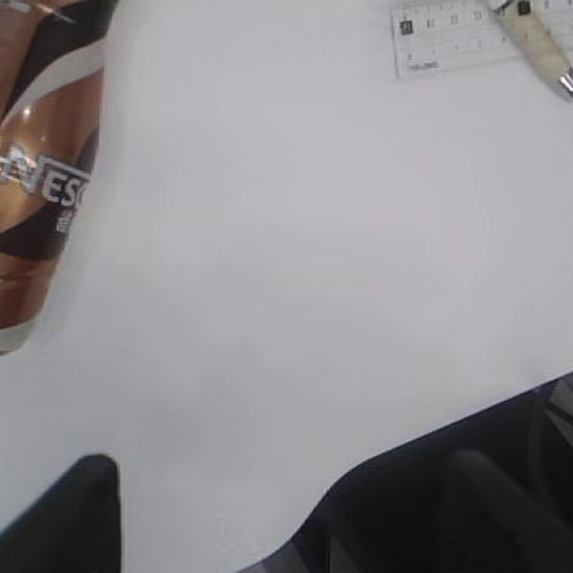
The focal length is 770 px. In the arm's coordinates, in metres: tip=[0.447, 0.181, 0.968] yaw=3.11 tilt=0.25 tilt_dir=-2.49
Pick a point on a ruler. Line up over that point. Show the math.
Ruler: at (444, 32)
Where the gripper would land: (177, 281)
Gap right in the image ~ 0.111 m
Gap up in the image ~ 0.101 m
Image right, in the arm's axes = (cos(yaw), sin(yaw)) = (cos(3.11), sin(3.11)) = (-1.000, 0.032)
Image up, in the arm's axes = (-sin(yaw), cos(yaw)) = (-0.032, -1.000)
Move = gap right * image right + gap up * image up = 0.111 * (-1.000, 0.032) + 0.101 * (-0.032, -1.000) = (-0.114, -0.097) m
Target = tip + move = (0.447, 0.181) + (-0.114, -0.097) = (0.333, 0.084) m
Length of the move = sqrt((-0.114)**2 + (-0.097)**2) = 0.150 m
Lined up before moving (within 0.02 m)? 0.150 >= 0.02, so no
